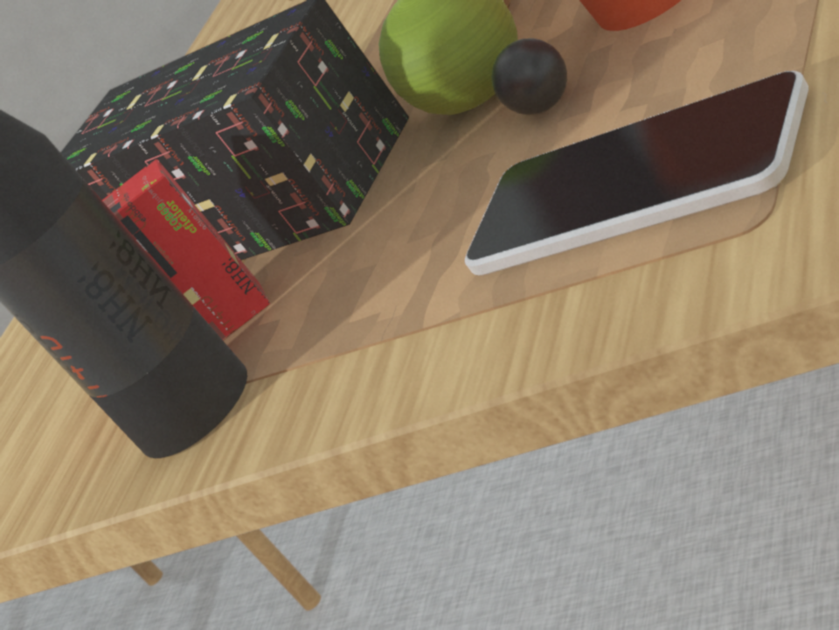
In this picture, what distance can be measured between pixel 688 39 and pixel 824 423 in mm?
1121

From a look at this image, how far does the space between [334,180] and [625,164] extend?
0.178m

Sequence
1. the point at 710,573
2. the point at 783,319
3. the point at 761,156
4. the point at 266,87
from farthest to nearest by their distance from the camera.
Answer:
1. the point at 710,573
2. the point at 266,87
3. the point at 761,156
4. the point at 783,319

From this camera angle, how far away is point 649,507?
1.793 metres

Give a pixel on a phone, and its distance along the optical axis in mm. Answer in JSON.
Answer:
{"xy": [642, 174], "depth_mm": 603}

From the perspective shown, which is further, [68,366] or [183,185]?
[183,185]

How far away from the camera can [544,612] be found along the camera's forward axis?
1762mm

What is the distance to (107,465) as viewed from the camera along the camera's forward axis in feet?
2.323

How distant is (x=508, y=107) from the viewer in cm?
70.9

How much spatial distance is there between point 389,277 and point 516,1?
232mm

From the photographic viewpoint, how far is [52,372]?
83.3 cm

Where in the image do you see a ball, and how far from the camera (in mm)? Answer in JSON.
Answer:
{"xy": [529, 76], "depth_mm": 694}

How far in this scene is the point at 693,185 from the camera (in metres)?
0.575

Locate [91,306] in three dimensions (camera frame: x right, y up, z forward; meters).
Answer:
(-0.135, 0.003, 0.634)

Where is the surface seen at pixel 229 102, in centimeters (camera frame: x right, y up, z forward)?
(-8.9, 9.9, 72.0)

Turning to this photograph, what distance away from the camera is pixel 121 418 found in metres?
0.668

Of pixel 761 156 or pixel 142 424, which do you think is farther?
pixel 142 424

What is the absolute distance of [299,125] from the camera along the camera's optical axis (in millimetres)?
733

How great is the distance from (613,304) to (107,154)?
1.040ft
